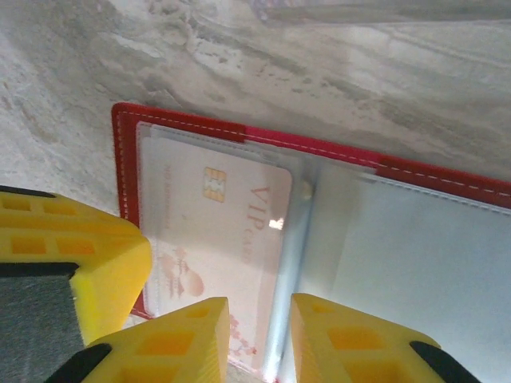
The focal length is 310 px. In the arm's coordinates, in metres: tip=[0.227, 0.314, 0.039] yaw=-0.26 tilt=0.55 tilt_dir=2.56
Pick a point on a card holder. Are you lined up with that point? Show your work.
Card holder: at (254, 215)
Spot straight below the gripper: (286, 279)
Offset right in the picture ≈ -0.012 m
Offset up in the picture ≈ 0.022 m
Picture right, in the arm's axes = (cos(yaw), sin(yaw)) = (cos(-0.26), sin(-0.26)) = (0.966, -0.257)
Picture up, in the arm's axes = (-sin(yaw), cos(yaw)) = (0.257, 0.966)
Move = offset right × picture right + offset up × picture up = -0.012 × (0.966, -0.257) + 0.022 × (0.257, 0.966) = (-0.006, 0.024) m
Target = tip + move = (0.227, 0.314) + (-0.006, 0.024) = (0.221, 0.338) m
Distance to move = √((-0.006)² + 0.024²) = 0.025 m
Lined up (within 0.02 m)? 0.025 ≥ 0.02, so no
